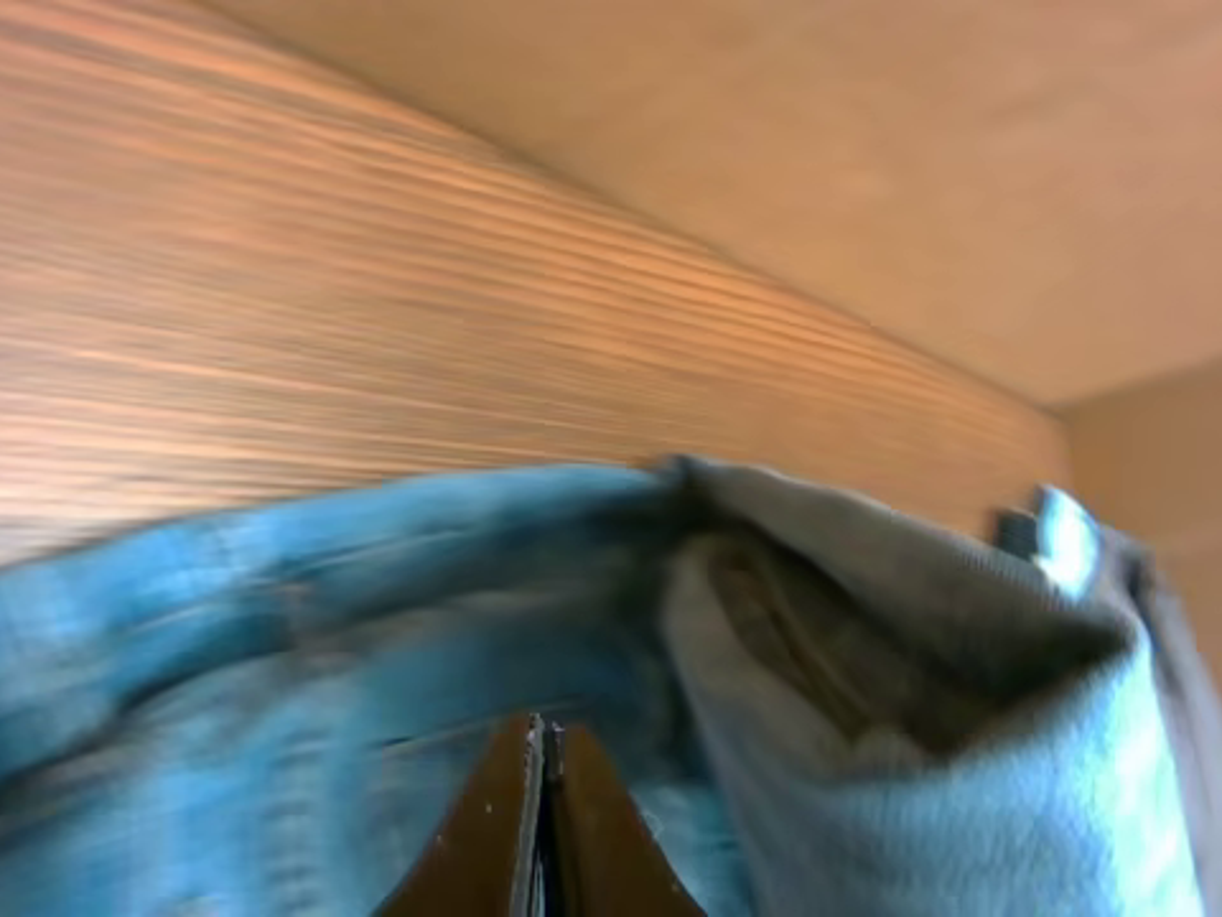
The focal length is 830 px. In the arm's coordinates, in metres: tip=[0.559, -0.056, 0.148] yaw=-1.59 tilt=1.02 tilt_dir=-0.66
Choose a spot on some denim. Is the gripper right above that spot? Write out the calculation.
Denim: at (151, 724)
Spot straight below the gripper: (118, 726)
Gap right in the picture ≈ 0.007 m
Gap up in the picture ≈ 0.000 m
Picture right, in the arm's axes = (cos(yaw), sin(yaw)) = (cos(-1.59), sin(-1.59)) = (-0.019, -1.000)
Picture up, in the arm's axes = (-sin(yaw), cos(yaw)) = (1.000, -0.019)
Move = gap right * picture right + gap up * picture up = 0.007 * (-0.019, -1.000) + 0.000 * (1.000, -0.019) = (0.000, -0.007) m
Goal = tip + move = (0.559, -0.056) + (0.000, -0.007) = (0.559, -0.063) m
Distance to move = sqrt(0.000^2 + (-0.007)^2) = 0.007 m
Lined up (within 0.02 m)? 0.007 < 0.02, so yes
